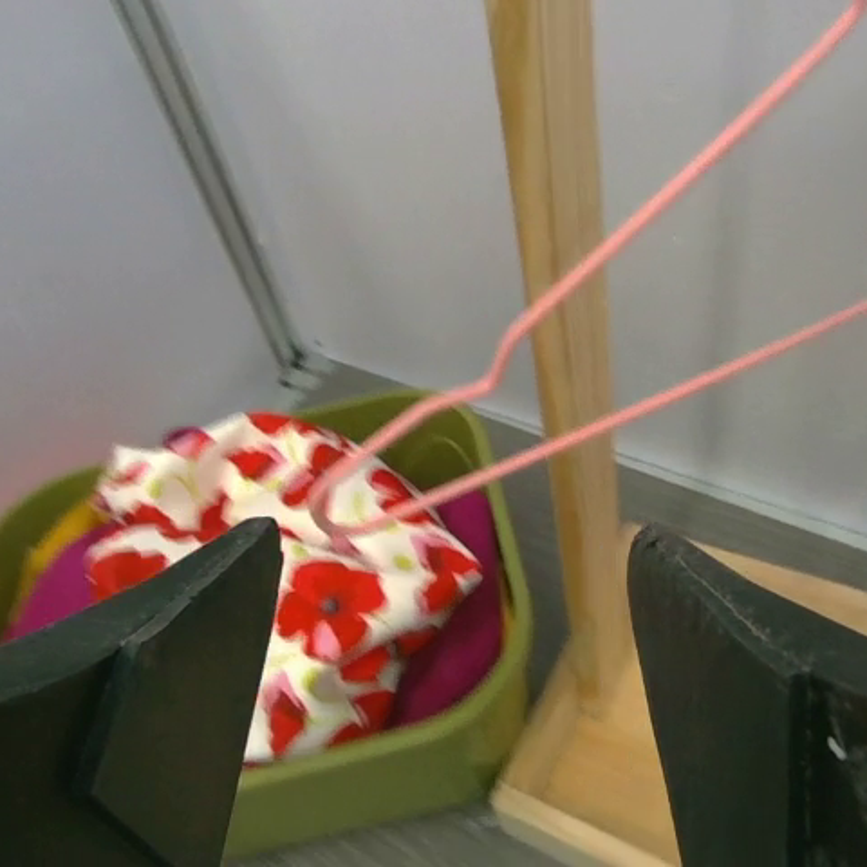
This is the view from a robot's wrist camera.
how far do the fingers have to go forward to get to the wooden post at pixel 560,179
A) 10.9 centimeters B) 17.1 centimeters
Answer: B
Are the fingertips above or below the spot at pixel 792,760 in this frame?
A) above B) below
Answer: A
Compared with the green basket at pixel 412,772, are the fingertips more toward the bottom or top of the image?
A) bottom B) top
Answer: B
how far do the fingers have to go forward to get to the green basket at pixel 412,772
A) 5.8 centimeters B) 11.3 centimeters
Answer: A
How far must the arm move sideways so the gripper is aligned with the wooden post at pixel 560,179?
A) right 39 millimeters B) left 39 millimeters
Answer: A
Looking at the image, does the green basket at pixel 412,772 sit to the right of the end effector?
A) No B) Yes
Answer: A
